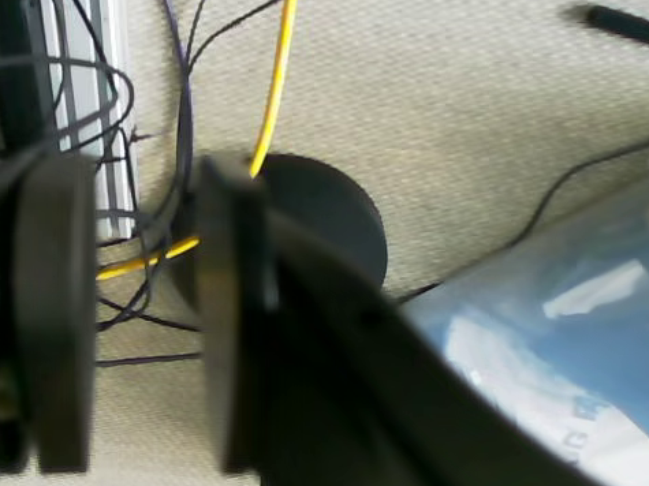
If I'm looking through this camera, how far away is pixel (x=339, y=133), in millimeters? 717 millimeters
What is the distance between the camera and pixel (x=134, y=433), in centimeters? 89.3 centimeters
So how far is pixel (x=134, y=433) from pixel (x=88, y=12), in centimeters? 51.9 centimeters
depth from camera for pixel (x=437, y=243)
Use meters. 0.801 meters
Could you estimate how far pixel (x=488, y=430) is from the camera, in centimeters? 7.2 centimeters
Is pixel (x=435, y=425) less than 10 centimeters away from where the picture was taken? Yes
